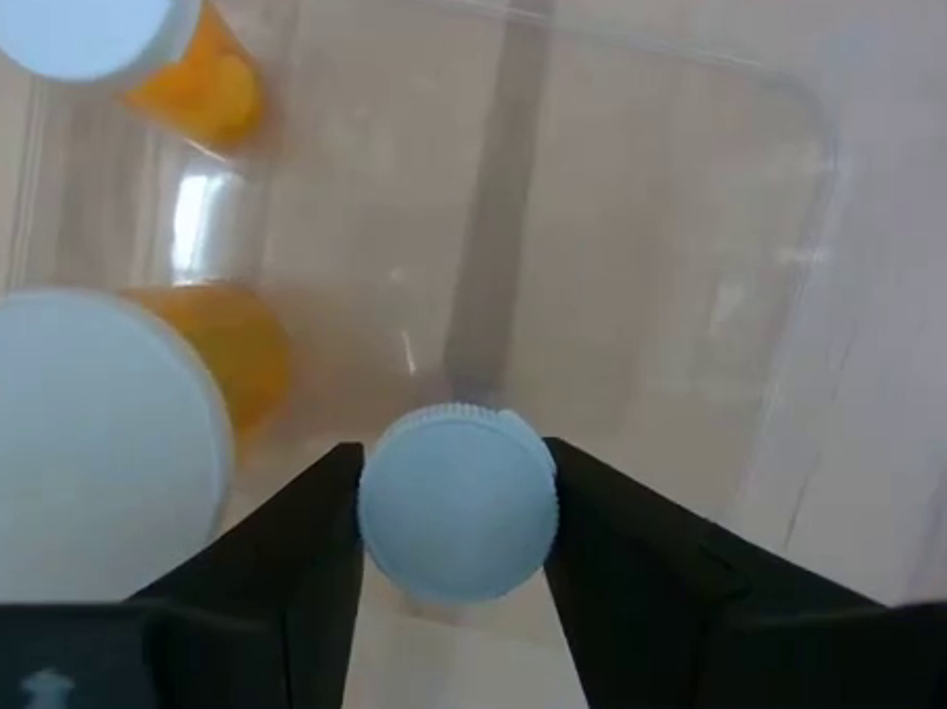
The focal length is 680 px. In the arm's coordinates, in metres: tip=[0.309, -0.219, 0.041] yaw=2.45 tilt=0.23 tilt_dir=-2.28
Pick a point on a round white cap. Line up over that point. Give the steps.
Round white cap: at (90, 24)
Where the gripper would land: (444, 470)
Gap right in the picture ~ -0.045 m
Gap up in the picture ~ 0.061 m
Picture right, in the arm's axes = (cos(yaw), sin(yaw)) = (cos(2.45), sin(2.45)) = (-0.770, 0.638)
Picture up, in the arm's axes = (-sin(yaw), cos(yaw)) = (-0.638, -0.770)
Move = gap right * picture right + gap up * picture up = -0.045 * (-0.770, 0.638) + 0.061 * (-0.638, -0.770) = (-0.004, -0.076) m
New position = tip + move = (0.309, -0.219) + (-0.004, -0.076) = (0.305, -0.295) m
Length of the move = sqrt((-0.004)**2 + (-0.076)**2) = 0.076 m
Lined up before the move (within 0.02 m)? 0.076 >= 0.02, so no
